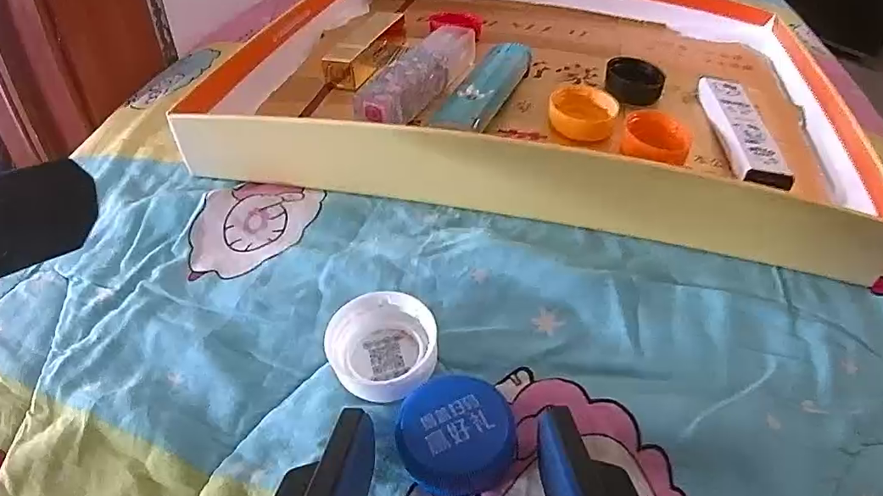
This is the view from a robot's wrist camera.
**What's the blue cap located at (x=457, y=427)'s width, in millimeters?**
29 millimeters

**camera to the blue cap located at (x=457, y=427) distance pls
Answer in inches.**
4.8 inches

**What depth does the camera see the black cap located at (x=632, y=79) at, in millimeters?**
238 millimeters

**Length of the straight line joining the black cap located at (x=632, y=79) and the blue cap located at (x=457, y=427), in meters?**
0.201 meters

